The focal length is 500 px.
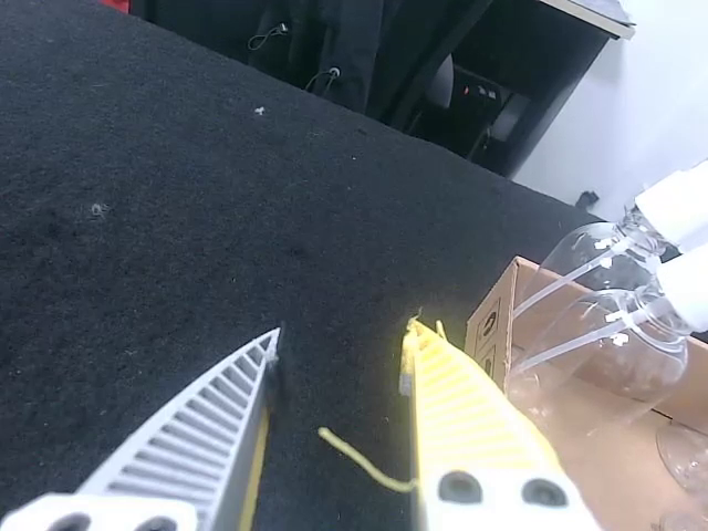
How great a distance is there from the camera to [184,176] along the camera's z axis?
0.911 feet

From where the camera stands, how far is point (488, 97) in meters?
1.308

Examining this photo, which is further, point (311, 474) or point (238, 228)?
point (238, 228)

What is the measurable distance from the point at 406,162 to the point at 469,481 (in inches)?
12.00

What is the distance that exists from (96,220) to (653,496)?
29.0 cm

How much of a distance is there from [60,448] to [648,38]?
1.404m

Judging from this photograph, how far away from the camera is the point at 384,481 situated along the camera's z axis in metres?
0.195

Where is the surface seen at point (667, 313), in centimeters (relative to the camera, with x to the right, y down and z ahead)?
(10.0, 1.7, 15.5)

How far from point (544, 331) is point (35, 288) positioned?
20.6cm

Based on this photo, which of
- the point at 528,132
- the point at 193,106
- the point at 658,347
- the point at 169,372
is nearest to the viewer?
the point at 658,347

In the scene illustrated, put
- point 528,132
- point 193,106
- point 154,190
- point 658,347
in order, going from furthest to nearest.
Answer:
1. point 528,132
2. point 193,106
3. point 154,190
4. point 658,347

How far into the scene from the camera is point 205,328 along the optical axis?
21.8 cm

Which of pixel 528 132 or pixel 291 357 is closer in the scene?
pixel 291 357

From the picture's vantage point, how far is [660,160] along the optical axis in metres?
1.274

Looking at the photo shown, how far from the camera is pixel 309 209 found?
0.294 m

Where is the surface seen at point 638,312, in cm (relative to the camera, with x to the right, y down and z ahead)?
(9.4, 1.7, 16.0)

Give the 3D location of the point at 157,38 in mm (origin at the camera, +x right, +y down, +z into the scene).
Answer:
(-132, -158, 364)

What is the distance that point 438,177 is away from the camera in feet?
1.197

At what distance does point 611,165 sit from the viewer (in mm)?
1335

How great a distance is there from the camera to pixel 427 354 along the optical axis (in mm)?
122

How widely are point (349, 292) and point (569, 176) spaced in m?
1.323

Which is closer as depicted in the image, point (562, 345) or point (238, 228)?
point (562, 345)

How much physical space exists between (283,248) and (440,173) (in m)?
0.158
